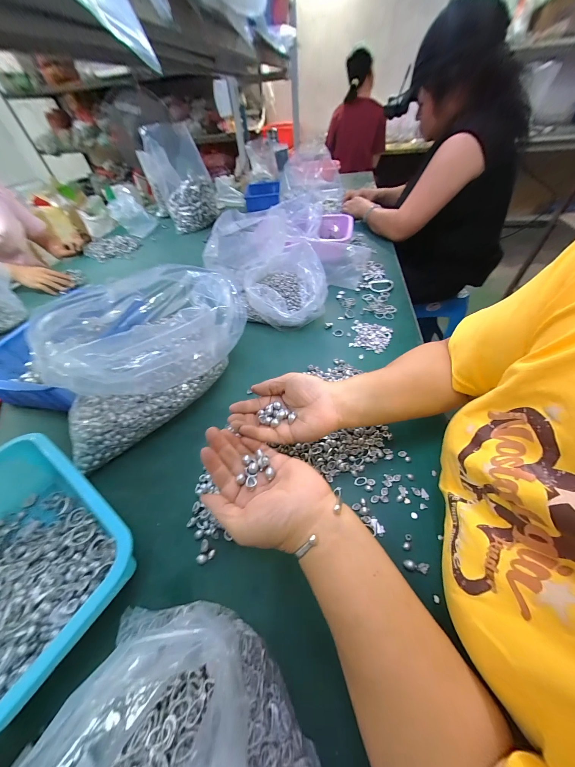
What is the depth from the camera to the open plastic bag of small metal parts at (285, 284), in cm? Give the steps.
Edge pixels: (300, 241), (299, 327)
True span across the view ≈ 20.3 cm
Apparent span = √((300 - 299)² + (327 - 241)²) = 86 px
Focal length ≈ 240 px
Distance from the camera = focal length × true span / apparent span = 240 × 20.3 / 86 = 56.7 cm
